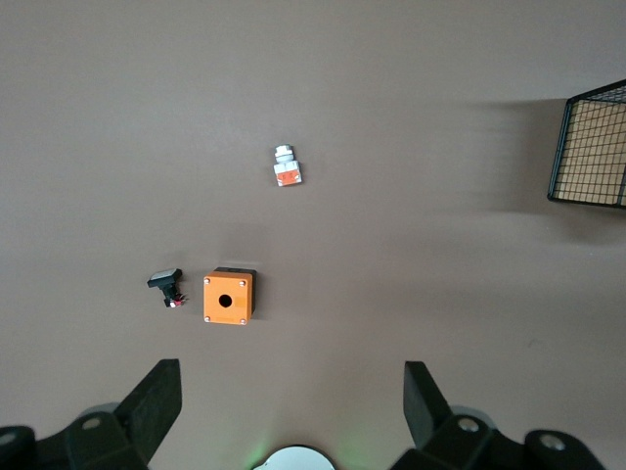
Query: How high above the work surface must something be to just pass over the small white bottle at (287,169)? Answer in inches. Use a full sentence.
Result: The top of the small white bottle at (287,169) is 1.1 in above the work surface.
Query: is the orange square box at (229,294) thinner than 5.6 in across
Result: Yes
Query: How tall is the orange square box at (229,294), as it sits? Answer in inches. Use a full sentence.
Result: The orange square box at (229,294) rises 2.5 in from the work surface.
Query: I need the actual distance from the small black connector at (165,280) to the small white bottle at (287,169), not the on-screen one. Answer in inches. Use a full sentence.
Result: Measured in 3D, the distance from the small black connector at (165,280) to the small white bottle at (287,169) is 11.0 in.
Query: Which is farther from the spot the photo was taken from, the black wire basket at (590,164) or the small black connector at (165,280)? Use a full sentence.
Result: Between the black wire basket at (590,164) and the small black connector at (165,280), the object deeper in the scene is the small black connector.
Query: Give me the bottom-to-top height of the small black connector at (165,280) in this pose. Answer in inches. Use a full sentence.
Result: In this pose, the height of the small black connector at (165,280) is 1.2 in.
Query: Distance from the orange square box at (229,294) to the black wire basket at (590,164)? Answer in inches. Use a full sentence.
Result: In the real scene, the black wire basket at (590,164) and the orange square box at (229,294) are separated by 22.1 in, point to point.
